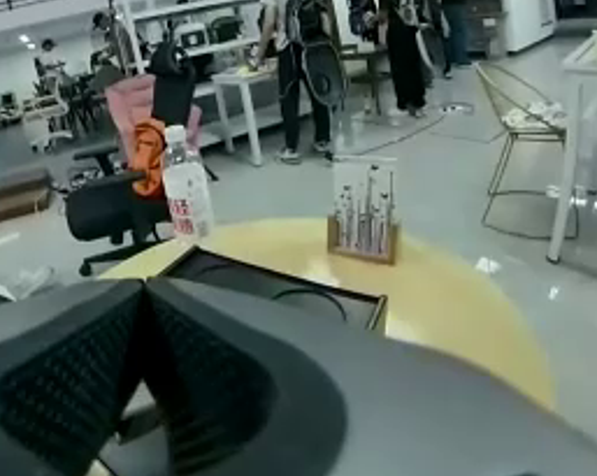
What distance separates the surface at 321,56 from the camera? 236.8 centimetres from the camera.
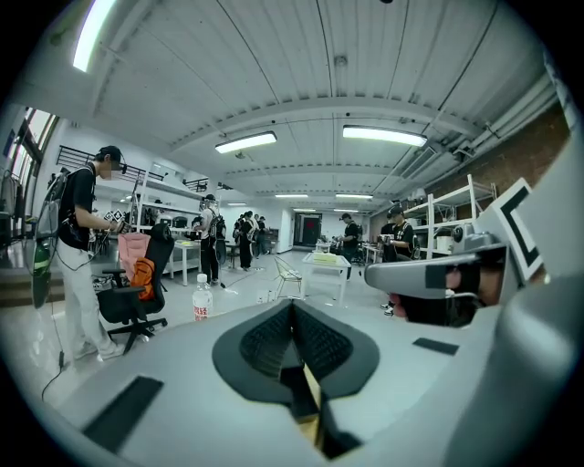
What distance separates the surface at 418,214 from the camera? 267.7 centimetres from the camera.
